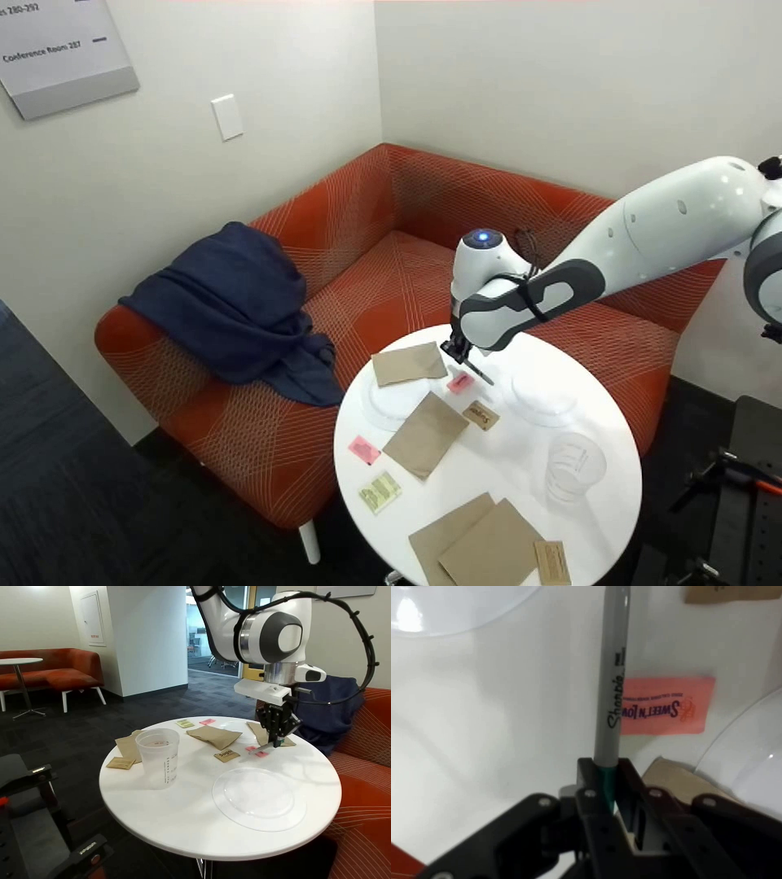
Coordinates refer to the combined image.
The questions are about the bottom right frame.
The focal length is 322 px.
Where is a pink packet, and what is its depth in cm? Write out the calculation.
Pixel: (665, 706)
Edge pixels: (667, 677), (668, 735)
Size in pixels = √((668 - 667)² + (735 - 677)²) = 58 px
True size ≈ 3.5 cm
Depth = focal length × true size / size in pixels = 322 × 3.5 / 58 = 19.4 cm
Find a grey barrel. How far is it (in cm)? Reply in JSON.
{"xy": [612, 687], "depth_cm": 14.8}
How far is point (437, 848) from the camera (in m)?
0.222
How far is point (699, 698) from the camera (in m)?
0.183
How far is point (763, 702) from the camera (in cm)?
18.4
